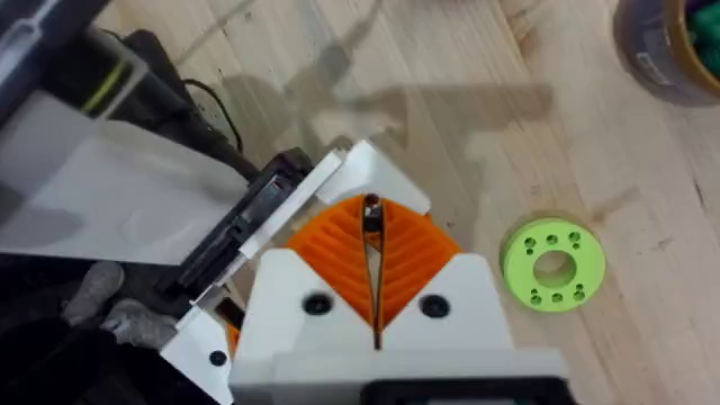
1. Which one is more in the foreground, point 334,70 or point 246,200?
Point 246,200, by the look of it.
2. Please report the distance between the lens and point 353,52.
37.1 centimetres, roughly.
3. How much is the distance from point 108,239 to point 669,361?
I get 49.2 centimetres.
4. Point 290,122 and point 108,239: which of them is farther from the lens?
Point 290,122, by depth.
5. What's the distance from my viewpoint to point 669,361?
I'd estimate 40.5 centimetres.
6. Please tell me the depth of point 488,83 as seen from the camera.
Maybe 36.4 centimetres.
